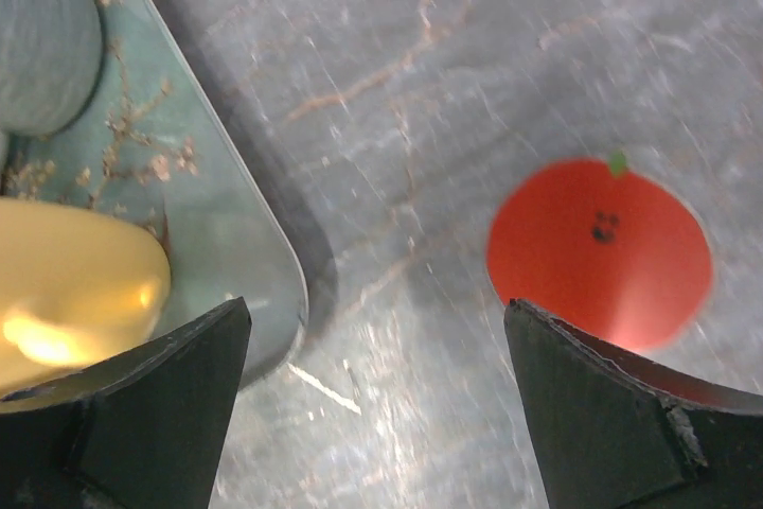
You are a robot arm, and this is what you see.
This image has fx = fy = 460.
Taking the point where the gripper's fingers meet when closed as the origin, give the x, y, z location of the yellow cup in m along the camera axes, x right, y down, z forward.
(-0.127, -0.010, 0.030)
